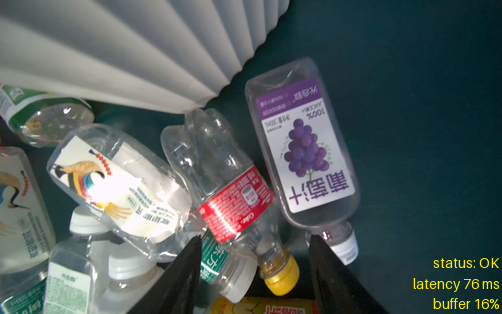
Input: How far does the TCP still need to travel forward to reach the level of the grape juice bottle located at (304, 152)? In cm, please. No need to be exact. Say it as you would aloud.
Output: Seven centimetres.
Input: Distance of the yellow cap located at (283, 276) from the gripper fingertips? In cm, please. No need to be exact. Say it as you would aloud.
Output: Eight centimetres.
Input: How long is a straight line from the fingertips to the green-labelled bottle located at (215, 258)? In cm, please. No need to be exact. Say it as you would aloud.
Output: Eight centimetres.
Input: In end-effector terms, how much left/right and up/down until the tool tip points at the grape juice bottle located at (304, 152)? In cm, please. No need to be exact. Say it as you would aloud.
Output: Right: four centimetres; up: two centimetres.
